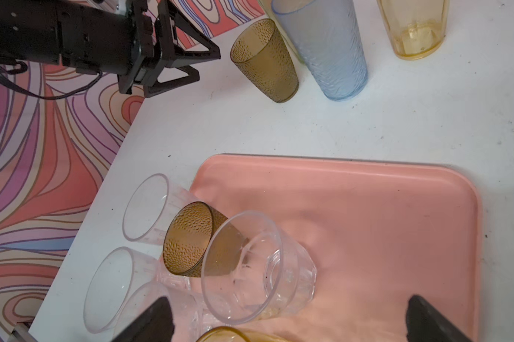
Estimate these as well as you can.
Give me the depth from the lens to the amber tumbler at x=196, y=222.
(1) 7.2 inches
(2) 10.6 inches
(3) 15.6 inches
2
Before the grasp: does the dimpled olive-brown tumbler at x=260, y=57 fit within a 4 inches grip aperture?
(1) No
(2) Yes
2
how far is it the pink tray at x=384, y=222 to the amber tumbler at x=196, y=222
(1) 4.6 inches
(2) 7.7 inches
2
